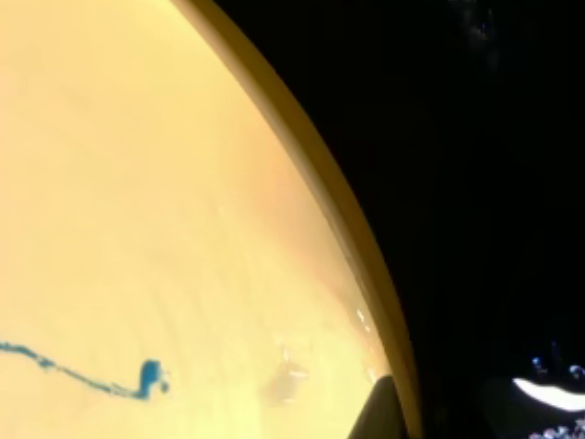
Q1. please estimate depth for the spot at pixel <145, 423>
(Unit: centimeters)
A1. 12.8 cm.

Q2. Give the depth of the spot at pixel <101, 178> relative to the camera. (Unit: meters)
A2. 0.113 m.

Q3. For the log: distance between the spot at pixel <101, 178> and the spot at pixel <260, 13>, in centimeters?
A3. 3.8 cm.

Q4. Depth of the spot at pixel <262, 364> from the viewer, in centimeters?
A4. 11.2 cm.

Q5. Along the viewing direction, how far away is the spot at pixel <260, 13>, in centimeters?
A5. 9.6 cm.

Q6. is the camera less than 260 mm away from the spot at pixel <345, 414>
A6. Yes.

